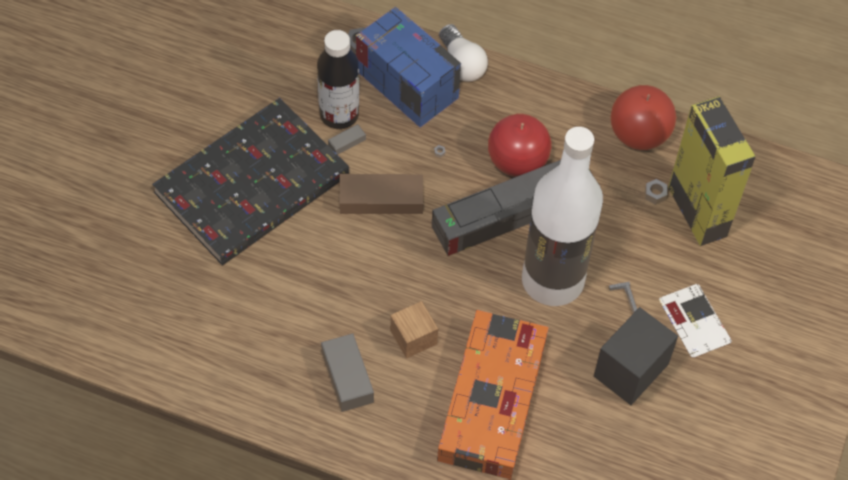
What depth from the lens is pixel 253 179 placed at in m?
2.073

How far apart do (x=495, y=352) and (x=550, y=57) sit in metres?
1.414

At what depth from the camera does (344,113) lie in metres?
2.110

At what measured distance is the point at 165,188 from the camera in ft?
6.767

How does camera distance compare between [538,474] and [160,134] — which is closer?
[538,474]

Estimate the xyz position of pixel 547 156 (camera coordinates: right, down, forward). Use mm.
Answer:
(152, -103, 2075)

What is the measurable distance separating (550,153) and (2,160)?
68.6 centimetres

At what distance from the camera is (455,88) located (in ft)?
7.020

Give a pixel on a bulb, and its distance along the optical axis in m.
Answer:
(464, 53), 2.144 m

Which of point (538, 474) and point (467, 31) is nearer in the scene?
point (538, 474)

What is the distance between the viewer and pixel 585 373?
77.64 inches

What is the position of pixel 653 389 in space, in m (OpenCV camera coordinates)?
(0.268, 0.174, 1.964)

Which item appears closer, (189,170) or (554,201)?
(554,201)

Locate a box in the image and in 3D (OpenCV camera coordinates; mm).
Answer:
(710,170), at (333, -81, 1958)

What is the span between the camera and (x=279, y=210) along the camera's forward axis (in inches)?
80.74

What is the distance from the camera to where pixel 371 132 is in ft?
7.013

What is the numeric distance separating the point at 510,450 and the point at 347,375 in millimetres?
207

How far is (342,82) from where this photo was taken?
80.82 inches

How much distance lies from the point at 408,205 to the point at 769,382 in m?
0.480
